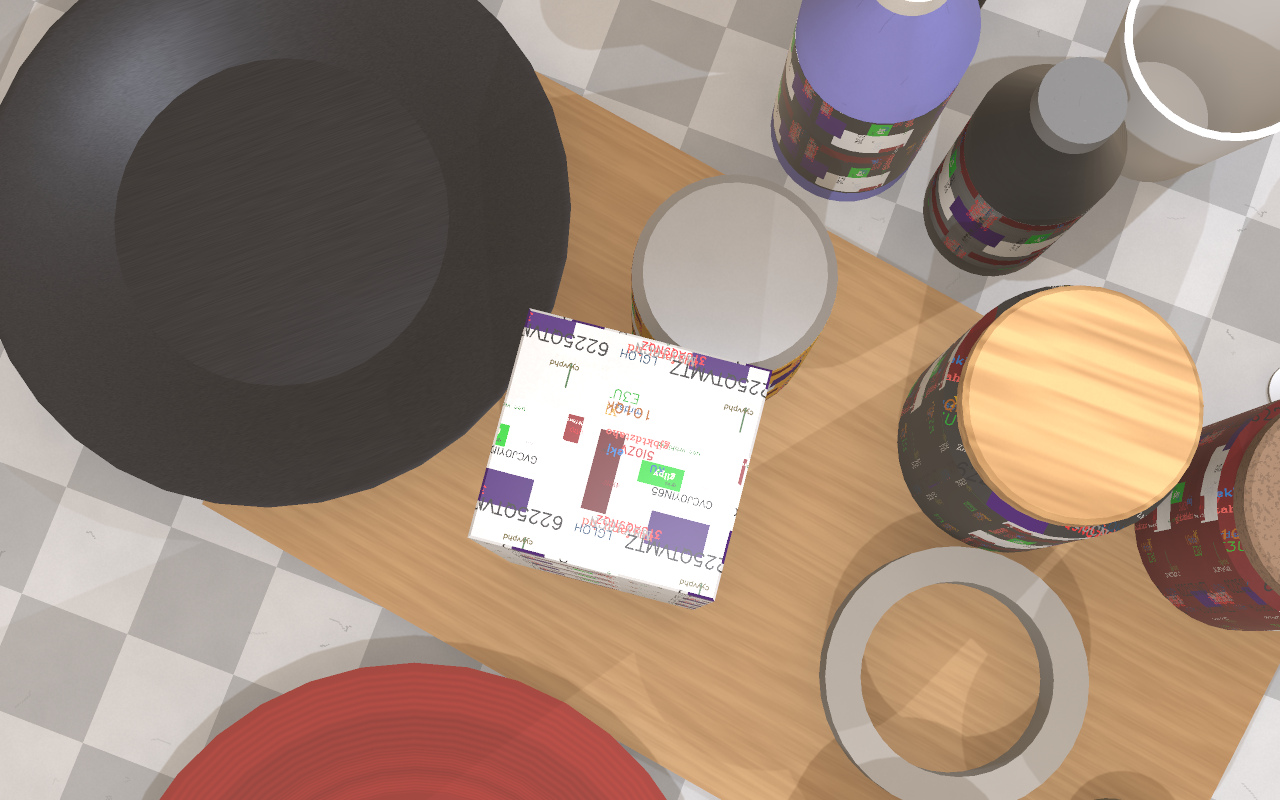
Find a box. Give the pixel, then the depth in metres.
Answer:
(619, 460), 0.551 metres

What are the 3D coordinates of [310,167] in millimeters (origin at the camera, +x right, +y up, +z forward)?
(-138, 97, 760)

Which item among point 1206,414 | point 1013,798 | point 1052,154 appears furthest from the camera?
point 1206,414

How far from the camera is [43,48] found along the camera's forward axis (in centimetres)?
74.7

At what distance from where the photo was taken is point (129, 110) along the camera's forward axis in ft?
2.492

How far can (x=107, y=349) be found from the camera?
74.4 centimetres

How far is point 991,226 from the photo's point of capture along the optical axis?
0.687 meters

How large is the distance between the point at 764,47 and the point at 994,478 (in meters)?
0.248

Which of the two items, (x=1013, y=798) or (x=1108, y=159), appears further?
(x=1013, y=798)

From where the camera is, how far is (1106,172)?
64.2 cm

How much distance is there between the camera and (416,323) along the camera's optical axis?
75.1 cm

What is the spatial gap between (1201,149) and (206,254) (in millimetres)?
399

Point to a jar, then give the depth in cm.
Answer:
[1051,421], 61.5 cm

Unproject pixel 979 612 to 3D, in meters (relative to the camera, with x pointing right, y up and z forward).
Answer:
(0.138, -0.087, 0.742)

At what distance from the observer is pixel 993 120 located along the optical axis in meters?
0.644

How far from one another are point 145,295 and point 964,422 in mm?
347

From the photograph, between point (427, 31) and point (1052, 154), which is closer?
point (1052, 154)

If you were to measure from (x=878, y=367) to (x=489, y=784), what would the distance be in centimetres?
23.2

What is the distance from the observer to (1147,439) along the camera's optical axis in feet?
2.015
